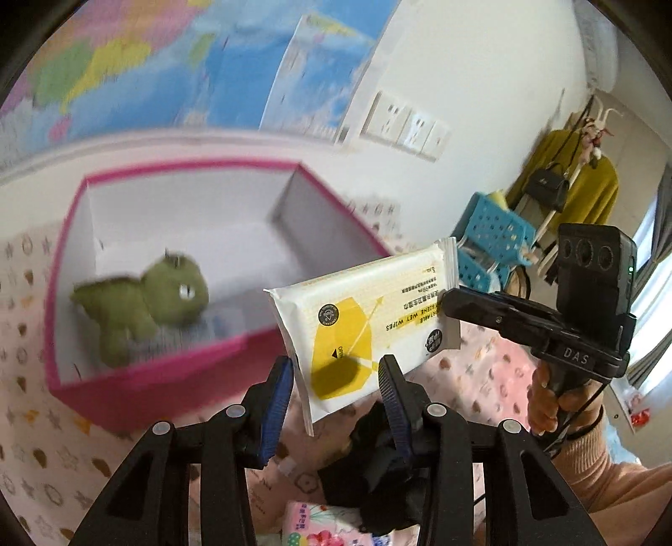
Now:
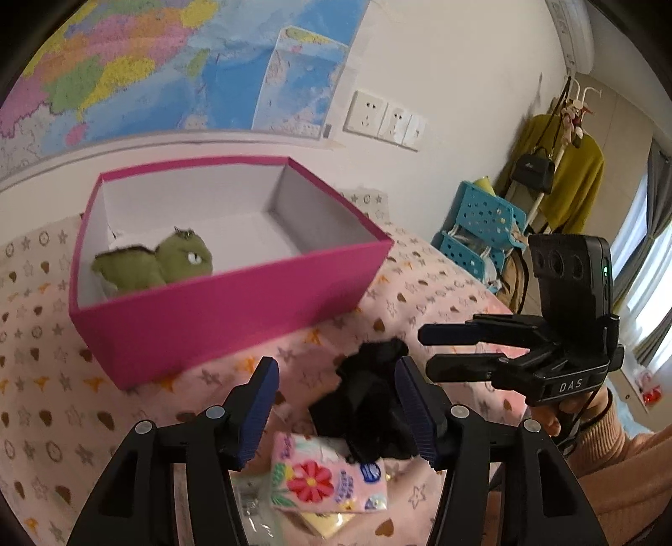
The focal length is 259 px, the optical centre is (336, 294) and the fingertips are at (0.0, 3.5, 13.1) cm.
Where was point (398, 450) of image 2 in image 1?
[406, 519]
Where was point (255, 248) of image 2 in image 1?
[256, 264]
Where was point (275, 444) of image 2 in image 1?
[289, 513]
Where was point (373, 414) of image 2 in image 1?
[390, 489]
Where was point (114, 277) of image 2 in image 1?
[97, 311]
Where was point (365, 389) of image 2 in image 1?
[384, 467]
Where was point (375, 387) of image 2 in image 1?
[393, 464]
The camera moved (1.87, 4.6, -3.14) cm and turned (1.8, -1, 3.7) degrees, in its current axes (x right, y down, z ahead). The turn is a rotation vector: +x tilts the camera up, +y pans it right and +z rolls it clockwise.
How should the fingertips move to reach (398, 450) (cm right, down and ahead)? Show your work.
Match in image 1: (406, 519)
Lens distortion: too large to triangulate
Estimated depth: about 14.0 cm
Right of the camera: about 3.9 cm
Down from the camera: about 10.0 cm
From the fingertips = (right, down, depth) - fingertips = (3.9, 10.0, 14.0) - (0.0, 3.5, 13.1) = (3.9, 6.5, 0.9) cm
Would closing now pinch that exact spot? no
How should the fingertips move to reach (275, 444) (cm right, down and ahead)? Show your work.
Match in image 1: (289, 513)
Lens distortion: too large to triangulate
Estimated depth: about 14.0 cm
Right of the camera: about -3.9 cm
Down from the camera: about 9.5 cm
From the fingertips = (right, down, depth) - fingertips = (-3.9, 9.5, 14.0) - (0.0, 3.5, 13.1) = (-3.9, 6.0, 0.9) cm
Would closing now pinch that exact spot? no
